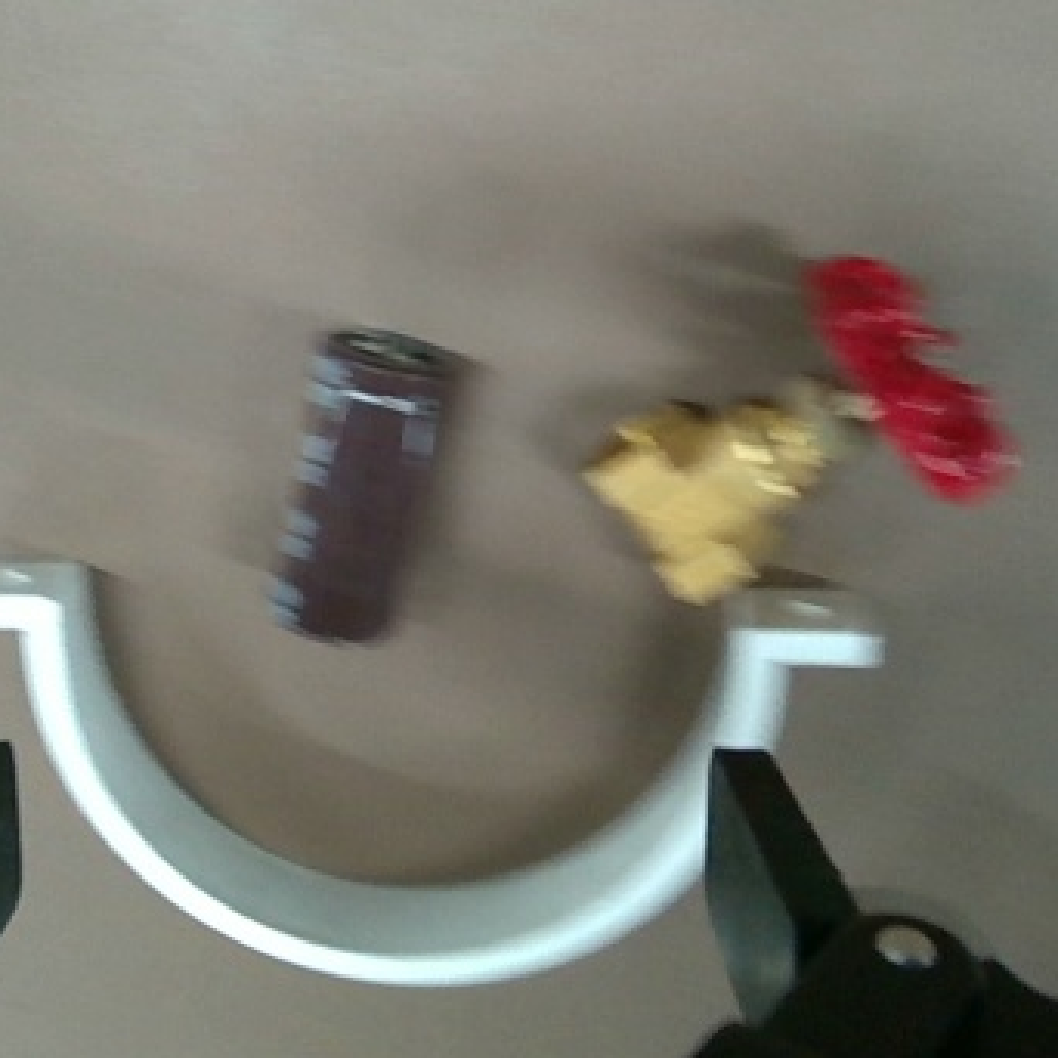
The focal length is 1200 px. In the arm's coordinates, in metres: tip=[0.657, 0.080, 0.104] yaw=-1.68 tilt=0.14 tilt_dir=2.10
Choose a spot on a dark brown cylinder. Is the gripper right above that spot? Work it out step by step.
Dark brown cylinder: pixel (366, 481)
Spot straight below the gripper: (445, 551)
Gap right in the picture ≈ -0.015 m
Gap up in the picture ≈ 0.023 m
Picture right, in the arm's axes = (cos(yaw), sin(yaw)) = (cos(-1.68), sin(-1.68)) = (-0.109, -0.994)
Picture up, in the arm's axes = (-sin(yaw), cos(yaw)) = (0.994, -0.109)
Move = gap right × picture right + gap up × picture up = -0.015 × (-0.109, -0.994) + 0.023 × (0.994, -0.109) = (0.024, 0.012) m
New position = tip + move = (0.657, 0.080) + (0.024, 0.012) = (0.681, 0.092) m
Length of the move = √(0.024² + 0.012²) = 0.027 m
Lined up (within 0.02 m)? 0.027 ≥ 0.02, so no
